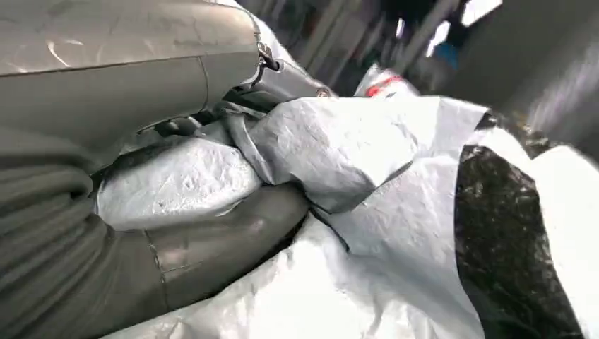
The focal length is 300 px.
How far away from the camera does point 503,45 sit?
20.7 cm

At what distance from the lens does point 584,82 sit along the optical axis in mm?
199

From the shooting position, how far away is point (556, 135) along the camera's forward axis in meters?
0.212

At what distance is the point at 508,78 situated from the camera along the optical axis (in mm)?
212

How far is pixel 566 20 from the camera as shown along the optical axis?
193mm
